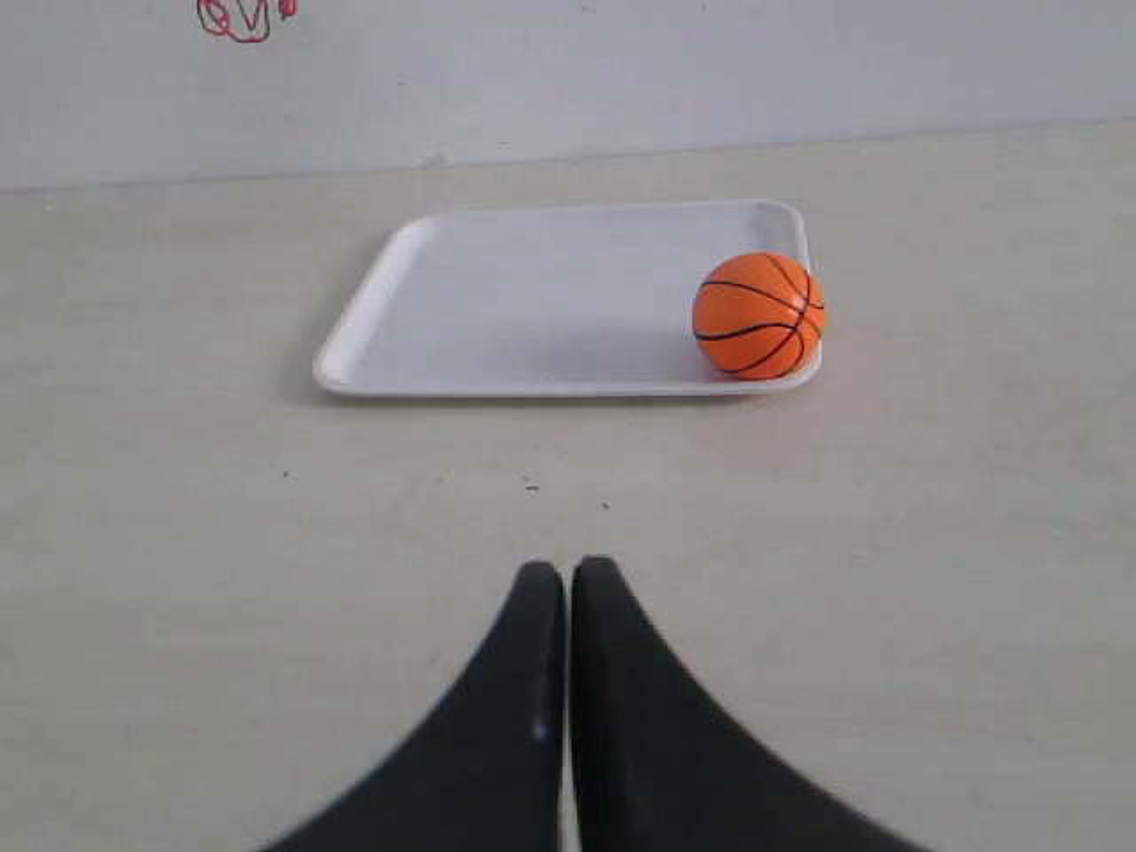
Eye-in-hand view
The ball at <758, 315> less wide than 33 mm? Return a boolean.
False

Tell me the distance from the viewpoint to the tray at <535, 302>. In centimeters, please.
Approx. 50.3 cm.

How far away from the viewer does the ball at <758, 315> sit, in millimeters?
Approx. 382 mm.

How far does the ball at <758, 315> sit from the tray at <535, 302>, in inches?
Approx. 6.3 in.

